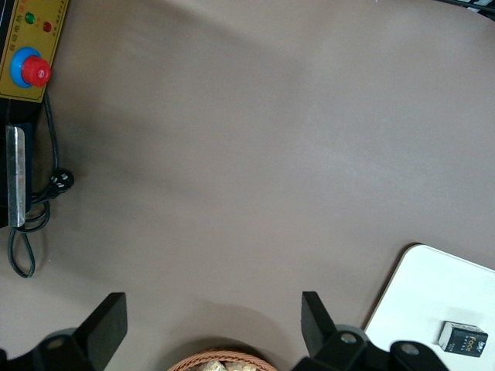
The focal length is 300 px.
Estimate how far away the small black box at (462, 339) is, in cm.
54.8
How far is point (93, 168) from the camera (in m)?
0.513
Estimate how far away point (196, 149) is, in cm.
50.6
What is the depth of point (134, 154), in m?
0.508
